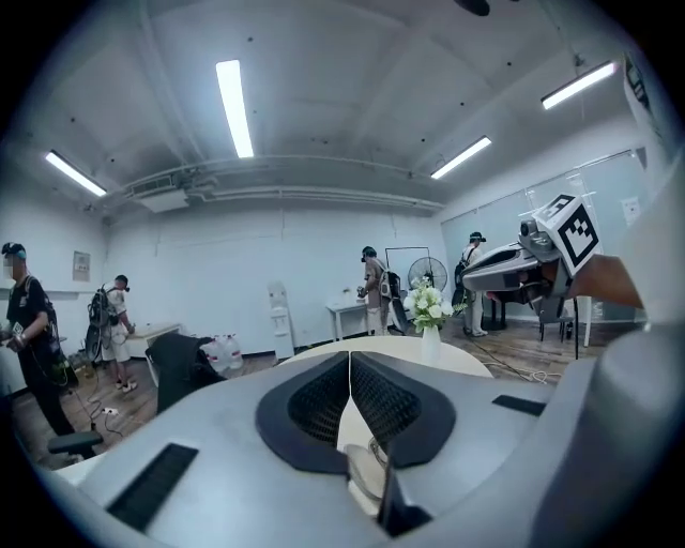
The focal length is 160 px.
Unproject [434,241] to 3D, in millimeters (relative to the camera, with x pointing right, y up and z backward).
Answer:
(2407, 847, -3957)

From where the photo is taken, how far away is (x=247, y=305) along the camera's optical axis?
242.6cm

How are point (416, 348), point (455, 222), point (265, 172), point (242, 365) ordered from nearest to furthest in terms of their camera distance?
point (416, 348), point (242, 365), point (265, 172), point (455, 222)

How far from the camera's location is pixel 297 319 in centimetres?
267.4

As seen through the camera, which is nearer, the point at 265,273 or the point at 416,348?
the point at 416,348

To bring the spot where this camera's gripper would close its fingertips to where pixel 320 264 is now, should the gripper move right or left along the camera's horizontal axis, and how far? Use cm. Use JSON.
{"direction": "left", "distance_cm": 43.6}

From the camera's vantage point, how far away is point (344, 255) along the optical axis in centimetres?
309.6

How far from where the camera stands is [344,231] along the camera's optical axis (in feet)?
10.371

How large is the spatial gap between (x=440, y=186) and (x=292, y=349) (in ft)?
16.049

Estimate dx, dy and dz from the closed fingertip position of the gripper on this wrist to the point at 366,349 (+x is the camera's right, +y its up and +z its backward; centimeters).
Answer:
(12.5, -39.7, -78.2)

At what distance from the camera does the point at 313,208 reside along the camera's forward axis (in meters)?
3.009

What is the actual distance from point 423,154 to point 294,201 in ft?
9.576

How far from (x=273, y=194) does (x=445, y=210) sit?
153.46 inches

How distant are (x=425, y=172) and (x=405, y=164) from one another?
2.320 ft

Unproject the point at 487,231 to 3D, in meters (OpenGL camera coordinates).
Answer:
(2.921, 0.842, -2.598)

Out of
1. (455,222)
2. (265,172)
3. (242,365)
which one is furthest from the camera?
(455,222)

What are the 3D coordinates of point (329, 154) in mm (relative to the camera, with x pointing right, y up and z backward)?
(-293, 2338, -2762)

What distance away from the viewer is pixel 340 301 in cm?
296.6

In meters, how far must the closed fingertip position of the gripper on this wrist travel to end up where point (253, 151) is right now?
2.291

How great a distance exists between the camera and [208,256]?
2275mm

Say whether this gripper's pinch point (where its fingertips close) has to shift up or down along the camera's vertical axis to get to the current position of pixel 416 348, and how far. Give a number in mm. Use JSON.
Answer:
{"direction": "down", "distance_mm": 359}

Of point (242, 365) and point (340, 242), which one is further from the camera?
point (340, 242)

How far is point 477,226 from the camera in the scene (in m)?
2.793

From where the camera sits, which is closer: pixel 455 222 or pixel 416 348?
pixel 416 348

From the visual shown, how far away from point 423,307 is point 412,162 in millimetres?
3926

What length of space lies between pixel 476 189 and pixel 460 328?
2.874m

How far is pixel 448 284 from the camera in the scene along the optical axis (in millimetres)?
3688
